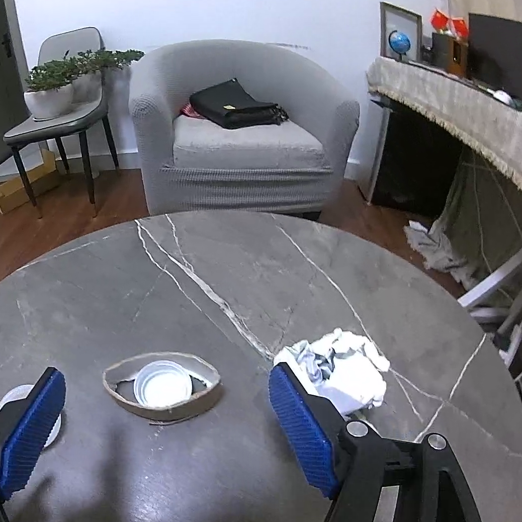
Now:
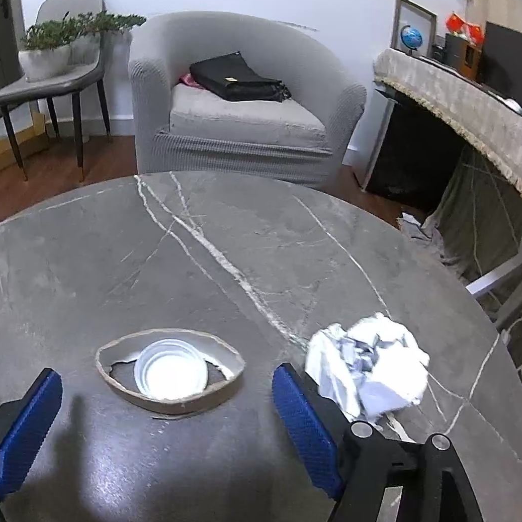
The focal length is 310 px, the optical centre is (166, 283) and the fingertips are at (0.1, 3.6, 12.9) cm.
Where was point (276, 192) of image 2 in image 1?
[262, 225]
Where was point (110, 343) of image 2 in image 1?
[113, 365]
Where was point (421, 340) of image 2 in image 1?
[394, 349]
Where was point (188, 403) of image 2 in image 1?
[175, 409]
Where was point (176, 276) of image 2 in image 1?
[171, 309]
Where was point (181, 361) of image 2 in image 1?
[171, 377]
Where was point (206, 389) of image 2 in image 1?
[190, 397]
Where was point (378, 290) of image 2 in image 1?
[355, 307]
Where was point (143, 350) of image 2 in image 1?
[141, 370]
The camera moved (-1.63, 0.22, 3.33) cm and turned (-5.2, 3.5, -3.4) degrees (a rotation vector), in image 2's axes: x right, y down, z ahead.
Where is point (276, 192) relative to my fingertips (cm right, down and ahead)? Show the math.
Match in image 1: (262, 225)
Lens distortion: too large to triangulate
Estimated depth ≈ 23.5 cm
Right of the camera ≈ 9.1 cm
Down from the camera ≈ -7.4 cm
From the fingertips = (right, down, depth) - fingertips = (9.1, -7.4, 23.5) - (0.1, 3.6, 12.9) = (9.0, -11.0, 10.6) cm
Between the fingers? no
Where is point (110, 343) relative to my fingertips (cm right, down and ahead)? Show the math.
Match in image 1: (113, 365)
Lens distortion: too large to triangulate
Estimated depth ≈ 14.2 cm
Right of the camera = (x - centre x) · depth / focal length = (110 - 166) · 14.2 / 310 = -2.6 cm
Down from the camera = (y - centre y) · depth / focal length = (343 - 283) · 14.2 / 310 = 2.7 cm
From the fingertips = (right, down, depth) - fingertips = (-2.6, 2.7, 14.2) - (0.1, 3.6, 12.9) = (-2.7, -0.9, 1.3) cm
Between the fingers? maybe
